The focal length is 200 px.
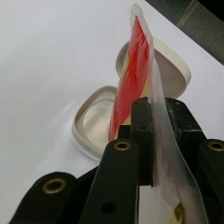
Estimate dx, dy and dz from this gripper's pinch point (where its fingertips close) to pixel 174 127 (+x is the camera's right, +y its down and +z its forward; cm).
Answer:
(0.4, 0.5, -2.3)

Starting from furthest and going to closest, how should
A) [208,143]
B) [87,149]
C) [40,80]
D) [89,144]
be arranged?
[40,80], [87,149], [89,144], [208,143]

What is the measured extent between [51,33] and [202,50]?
0.29 meters

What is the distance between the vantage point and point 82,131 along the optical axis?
0.23 metres

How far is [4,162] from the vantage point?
0.949 ft

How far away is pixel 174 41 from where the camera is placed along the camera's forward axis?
15.64 inches

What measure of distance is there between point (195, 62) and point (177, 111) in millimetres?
345

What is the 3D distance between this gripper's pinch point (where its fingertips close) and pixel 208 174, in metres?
0.05

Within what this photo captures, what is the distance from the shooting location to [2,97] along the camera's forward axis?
1.017ft

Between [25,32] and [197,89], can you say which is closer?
[25,32]

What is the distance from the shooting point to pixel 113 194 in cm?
5.5

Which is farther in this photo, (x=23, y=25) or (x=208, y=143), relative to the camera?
(x=23, y=25)

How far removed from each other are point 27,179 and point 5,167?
0.03m

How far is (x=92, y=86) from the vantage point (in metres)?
0.34

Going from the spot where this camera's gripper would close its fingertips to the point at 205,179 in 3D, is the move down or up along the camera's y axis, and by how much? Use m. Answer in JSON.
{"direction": "down", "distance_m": 0.022}

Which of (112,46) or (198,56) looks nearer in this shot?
(112,46)

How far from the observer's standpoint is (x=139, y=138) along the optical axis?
8.3 centimetres

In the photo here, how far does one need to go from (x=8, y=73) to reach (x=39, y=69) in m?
0.04

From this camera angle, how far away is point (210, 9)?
109.8 centimetres

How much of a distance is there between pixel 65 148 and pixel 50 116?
0.05 metres

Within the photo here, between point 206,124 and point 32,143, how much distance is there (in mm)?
298

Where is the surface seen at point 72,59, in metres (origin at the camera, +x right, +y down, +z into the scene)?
(-0.065, -0.087, 0.346)

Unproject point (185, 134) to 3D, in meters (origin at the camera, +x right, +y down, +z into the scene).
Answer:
(0.030, 0.009, 0.079)

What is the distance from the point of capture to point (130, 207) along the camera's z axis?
0.166 ft

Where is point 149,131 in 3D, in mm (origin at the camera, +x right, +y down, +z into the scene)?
(16, 8, 82)

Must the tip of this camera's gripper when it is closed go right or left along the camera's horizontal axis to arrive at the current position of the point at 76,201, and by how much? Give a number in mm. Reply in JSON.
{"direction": "left", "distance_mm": 34}

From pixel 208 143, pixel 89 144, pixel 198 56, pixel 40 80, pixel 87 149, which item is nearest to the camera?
pixel 208 143
